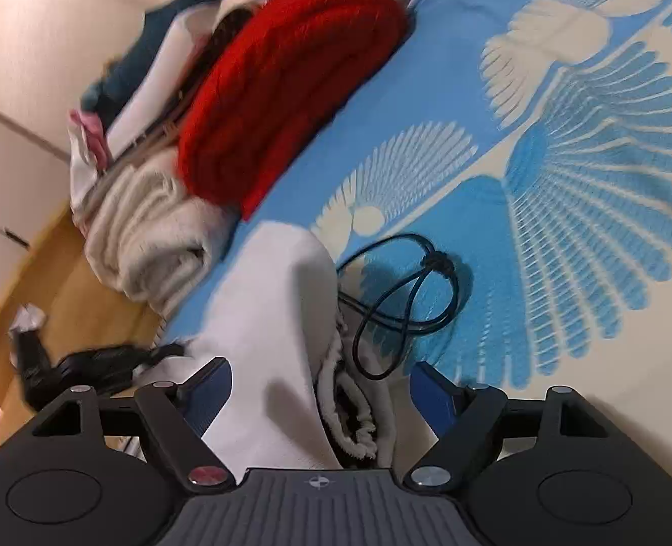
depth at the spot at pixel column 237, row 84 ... 61 centimetres
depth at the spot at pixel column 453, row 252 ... 23 centimetres
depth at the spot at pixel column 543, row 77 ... 22 centimetres
